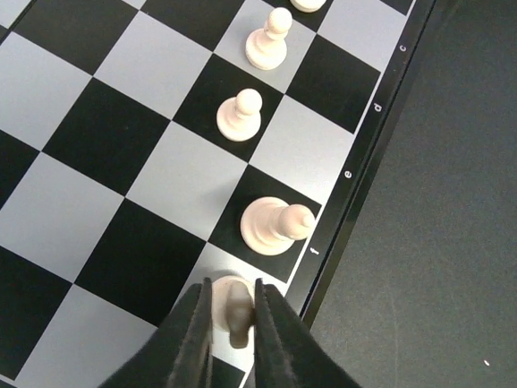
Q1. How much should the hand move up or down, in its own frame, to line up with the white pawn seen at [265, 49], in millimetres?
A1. The gripper should go 59mm up.

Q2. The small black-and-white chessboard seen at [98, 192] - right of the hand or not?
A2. No.

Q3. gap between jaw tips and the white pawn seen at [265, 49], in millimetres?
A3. I estimate 89mm.

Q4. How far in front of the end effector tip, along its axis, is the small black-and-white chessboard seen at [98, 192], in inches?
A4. I'd say 1.2in.

